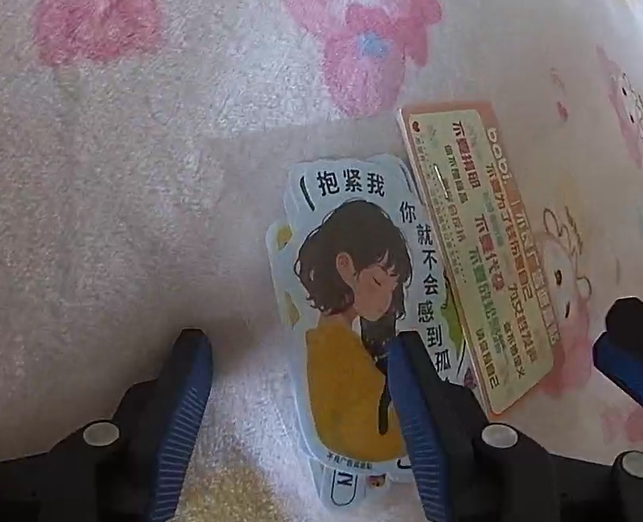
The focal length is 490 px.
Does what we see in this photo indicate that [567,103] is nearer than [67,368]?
No

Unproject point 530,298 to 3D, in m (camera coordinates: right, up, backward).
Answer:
(0.078, -0.015, -0.171)

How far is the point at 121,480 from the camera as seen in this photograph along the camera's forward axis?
6.7 centimetres

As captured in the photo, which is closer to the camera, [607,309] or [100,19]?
[100,19]

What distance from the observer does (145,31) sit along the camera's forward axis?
9.2cm

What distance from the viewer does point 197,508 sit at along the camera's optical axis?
3.75 inches

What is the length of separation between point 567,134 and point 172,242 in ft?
0.658

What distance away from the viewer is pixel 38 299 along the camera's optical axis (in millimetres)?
77

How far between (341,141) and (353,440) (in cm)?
7.8

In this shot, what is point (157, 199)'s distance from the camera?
94 millimetres

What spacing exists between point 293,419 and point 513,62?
0.559ft

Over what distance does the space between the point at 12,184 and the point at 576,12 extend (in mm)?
341

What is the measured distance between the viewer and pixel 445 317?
142mm

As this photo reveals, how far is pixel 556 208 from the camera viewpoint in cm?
19.2

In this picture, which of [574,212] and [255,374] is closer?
[255,374]

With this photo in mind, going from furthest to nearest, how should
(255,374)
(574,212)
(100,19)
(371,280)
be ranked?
(574,212) > (371,280) > (255,374) > (100,19)

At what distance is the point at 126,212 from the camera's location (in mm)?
89

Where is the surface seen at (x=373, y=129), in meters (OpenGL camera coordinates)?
(0.015, 0.036, -0.131)

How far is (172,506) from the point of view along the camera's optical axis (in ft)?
0.241

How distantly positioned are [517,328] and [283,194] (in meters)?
0.102

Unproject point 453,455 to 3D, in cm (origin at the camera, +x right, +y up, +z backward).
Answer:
(2.2, -3.2, -7.4)

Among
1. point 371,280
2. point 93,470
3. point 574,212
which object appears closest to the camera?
point 93,470

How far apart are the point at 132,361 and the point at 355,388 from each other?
0.057 m
